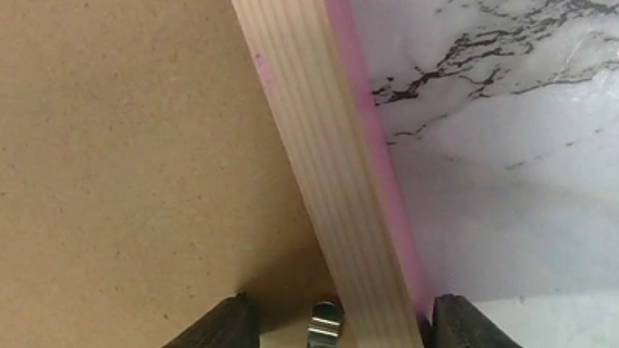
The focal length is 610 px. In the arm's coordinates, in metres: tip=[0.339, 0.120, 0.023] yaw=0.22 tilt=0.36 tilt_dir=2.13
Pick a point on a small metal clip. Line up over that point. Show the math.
Small metal clip: pixel (327, 313)
Going straight down, the gripper lands at: (346, 310)
Offset right in the image ~ -0.004 m
Offset up in the image ~ 0.001 m
Image right, in the arm's axes = (cos(yaw), sin(yaw)) = (cos(0.22), sin(0.22)) = (0.976, 0.218)
Image up, in the arm's axes = (-sin(yaw), cos(yaw)) = (-0.218, 0.976)
Move = offset right * image right + offset up * image up = -0.004 * (0.976, 0.218) + 0.001 * (-0.218, 0.976) = (-0.004, 0.000) m
Target = tip + move = (0.339, 0.120) + (-0.004, 0.000) = (0.335, 0.120) m
Length of the move = sqrt((-0.004)**2 + 0.000**2) = 0.004 m
Lined up to begin with (within 0.02 m)? 0.004 < 0.02, so yes
